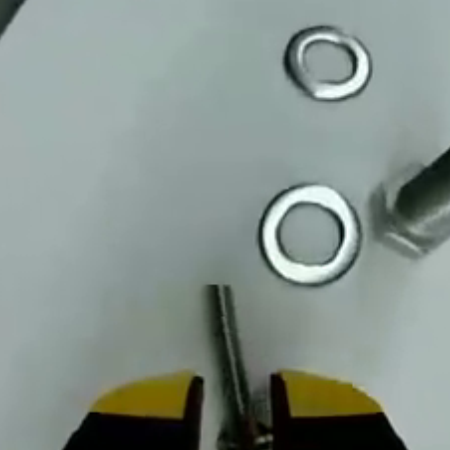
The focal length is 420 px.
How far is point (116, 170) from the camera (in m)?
0.156
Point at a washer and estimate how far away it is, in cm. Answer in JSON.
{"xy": [305, 273], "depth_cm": 14.1}
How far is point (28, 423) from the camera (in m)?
0.128
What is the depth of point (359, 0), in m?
0.177
